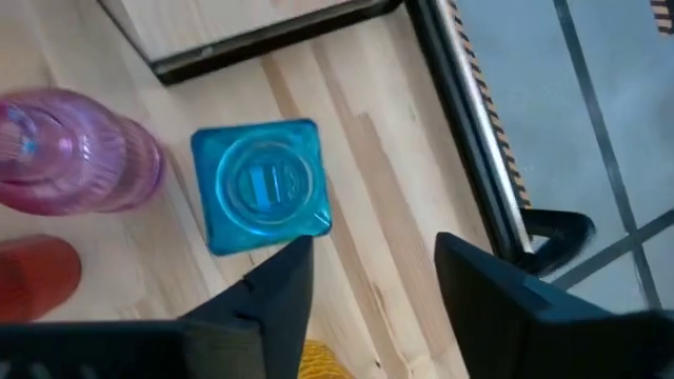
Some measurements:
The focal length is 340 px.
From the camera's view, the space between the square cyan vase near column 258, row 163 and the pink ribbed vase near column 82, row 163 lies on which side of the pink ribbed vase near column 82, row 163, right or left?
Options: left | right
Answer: right
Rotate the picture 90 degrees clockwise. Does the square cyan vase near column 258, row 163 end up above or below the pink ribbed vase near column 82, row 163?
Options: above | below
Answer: below
